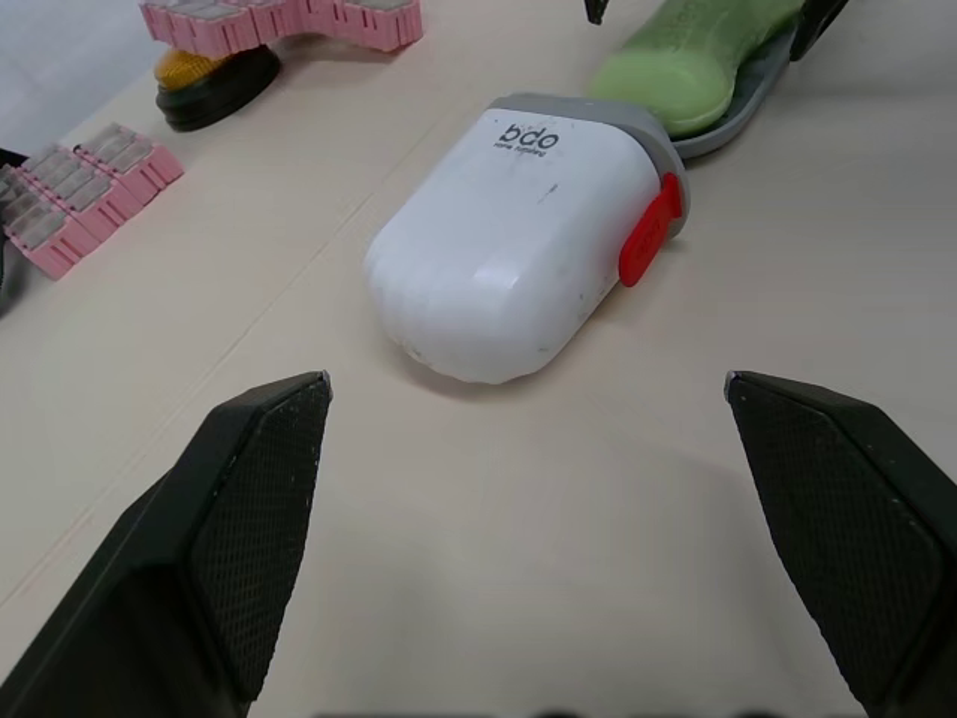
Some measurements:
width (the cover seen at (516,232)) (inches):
3.5
